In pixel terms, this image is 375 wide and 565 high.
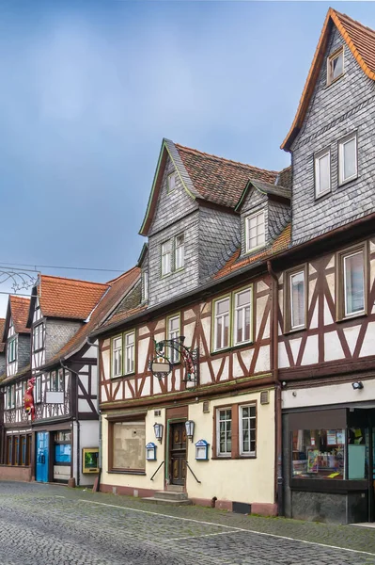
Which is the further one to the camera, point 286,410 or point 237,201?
point 237,201

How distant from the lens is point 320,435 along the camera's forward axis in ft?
57.6

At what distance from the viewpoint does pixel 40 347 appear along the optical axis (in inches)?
1551

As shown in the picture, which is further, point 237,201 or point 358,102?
point 237,201

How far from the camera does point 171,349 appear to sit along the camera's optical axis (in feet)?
82.2

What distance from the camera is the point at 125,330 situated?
2834 centimetres

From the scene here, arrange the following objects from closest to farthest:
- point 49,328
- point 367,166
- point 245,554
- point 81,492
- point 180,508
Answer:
1. point 245,554
2. point 367,166
3. point 180,508
4. point 81,492
5. point 49,328

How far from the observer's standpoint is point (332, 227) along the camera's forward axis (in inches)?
701

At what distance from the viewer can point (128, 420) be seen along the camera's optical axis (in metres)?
28.0

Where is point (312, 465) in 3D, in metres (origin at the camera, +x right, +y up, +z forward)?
(2.88, -4.21, 17.69)

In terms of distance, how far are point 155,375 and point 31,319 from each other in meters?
18.7

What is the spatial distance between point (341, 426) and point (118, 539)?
542 centimetres

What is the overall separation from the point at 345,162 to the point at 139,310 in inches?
480

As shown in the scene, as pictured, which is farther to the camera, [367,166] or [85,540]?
[367,166]

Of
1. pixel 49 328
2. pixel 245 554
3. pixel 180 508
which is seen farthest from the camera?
pixel 49 328

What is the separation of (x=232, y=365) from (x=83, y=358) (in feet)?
50.3

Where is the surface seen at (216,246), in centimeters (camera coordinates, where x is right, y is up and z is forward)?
(92, 114, 2430)

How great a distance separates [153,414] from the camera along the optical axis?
25828mm

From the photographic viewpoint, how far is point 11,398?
4625 centimetres

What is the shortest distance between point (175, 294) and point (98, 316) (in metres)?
13.2

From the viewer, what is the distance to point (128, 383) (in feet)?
91.4

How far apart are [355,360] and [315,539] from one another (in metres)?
3.94

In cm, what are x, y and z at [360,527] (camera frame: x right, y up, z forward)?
(351, -497, 1559)
